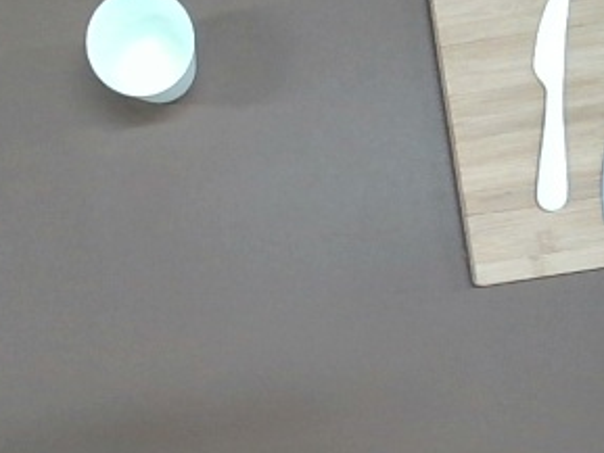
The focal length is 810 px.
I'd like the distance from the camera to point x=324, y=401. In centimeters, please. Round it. 64 cm
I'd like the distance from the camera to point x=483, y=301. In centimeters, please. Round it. 64 cm
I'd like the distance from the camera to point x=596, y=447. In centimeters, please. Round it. 64 cm
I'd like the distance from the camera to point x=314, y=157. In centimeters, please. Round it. 65 cm
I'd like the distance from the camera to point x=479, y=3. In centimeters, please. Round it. 64 cm
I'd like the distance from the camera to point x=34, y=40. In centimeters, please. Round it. 66 cm
